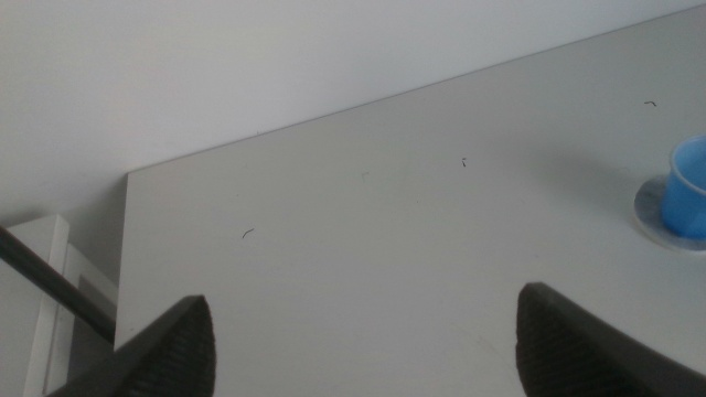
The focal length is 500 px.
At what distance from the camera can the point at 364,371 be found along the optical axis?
0.444 m

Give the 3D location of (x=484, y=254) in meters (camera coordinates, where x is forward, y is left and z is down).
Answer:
(0.498, -0.132, 0.055)

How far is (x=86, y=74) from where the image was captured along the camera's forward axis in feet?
1.755

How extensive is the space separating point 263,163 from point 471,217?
0.877 ft

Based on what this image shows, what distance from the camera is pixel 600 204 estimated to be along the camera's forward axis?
0.520 m

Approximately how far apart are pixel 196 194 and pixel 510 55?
1.447 ft

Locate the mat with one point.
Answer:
(648, 210)

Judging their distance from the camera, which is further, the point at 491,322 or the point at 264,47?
the point at 264,47

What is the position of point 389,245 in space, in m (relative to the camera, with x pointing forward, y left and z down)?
(0.522, -0.039, 0.049)

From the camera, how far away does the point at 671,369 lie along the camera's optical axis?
7.8 cm

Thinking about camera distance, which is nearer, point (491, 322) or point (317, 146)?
point (491, 322)

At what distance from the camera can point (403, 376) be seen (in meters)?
0.435

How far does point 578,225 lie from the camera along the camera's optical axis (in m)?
0.505

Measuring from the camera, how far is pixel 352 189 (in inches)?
22.75

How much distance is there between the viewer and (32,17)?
0.477 meters

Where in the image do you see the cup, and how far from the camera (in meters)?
[688,203], 0.423 meters

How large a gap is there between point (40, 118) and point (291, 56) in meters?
0.289

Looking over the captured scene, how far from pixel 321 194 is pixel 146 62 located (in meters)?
0.238

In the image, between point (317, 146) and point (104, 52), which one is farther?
point (317, 146)
